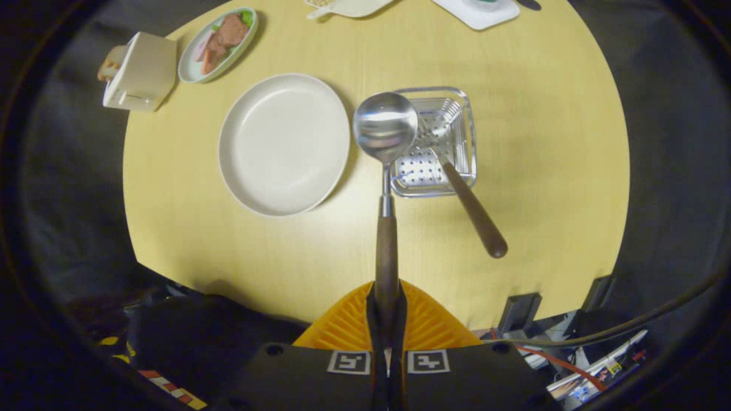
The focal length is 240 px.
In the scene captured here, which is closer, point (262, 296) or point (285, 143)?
point (285, 143)

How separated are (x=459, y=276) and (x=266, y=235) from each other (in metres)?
0.280

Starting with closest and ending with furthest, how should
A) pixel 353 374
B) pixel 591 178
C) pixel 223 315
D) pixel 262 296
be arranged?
pixel 353 374 < pixel 591 178 < pixel 223 315 < pixel 262 296

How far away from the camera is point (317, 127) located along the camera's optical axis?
29.8 centimetres

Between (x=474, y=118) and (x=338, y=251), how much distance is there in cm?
26.8

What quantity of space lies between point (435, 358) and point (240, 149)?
0.365 metres

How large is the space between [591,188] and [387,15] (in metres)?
0.439

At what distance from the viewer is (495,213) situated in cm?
28.2

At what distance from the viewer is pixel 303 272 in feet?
1.107

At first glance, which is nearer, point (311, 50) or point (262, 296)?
point (311, 50)

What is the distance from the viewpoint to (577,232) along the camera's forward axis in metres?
0.262

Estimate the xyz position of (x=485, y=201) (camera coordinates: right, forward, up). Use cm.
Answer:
(15.2, 28.1, 0.5)

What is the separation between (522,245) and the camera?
281mm

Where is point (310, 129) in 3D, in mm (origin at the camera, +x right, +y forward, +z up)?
(-74, 300, 113)

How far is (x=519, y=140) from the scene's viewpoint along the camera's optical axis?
260 mm

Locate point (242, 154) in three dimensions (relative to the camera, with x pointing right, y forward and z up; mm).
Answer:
(-184, 322, 84)

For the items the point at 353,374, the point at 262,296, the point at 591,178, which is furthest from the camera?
the point at 262,296

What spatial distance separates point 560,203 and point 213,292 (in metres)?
0.616

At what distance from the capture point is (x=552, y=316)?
288mm

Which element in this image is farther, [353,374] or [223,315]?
[223,315]

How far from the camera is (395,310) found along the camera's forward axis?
0.113 m

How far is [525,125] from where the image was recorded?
25.5 centimetres
